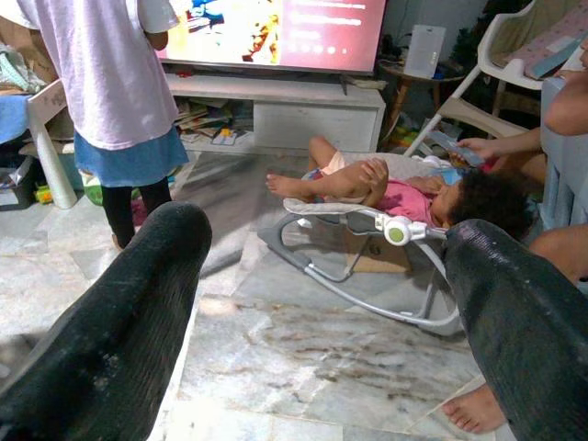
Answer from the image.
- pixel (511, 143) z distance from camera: 1009 mm
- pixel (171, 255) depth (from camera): 78 mm
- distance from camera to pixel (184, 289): 81 mm
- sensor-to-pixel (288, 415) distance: 828 mm
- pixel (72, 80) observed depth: 779 mm
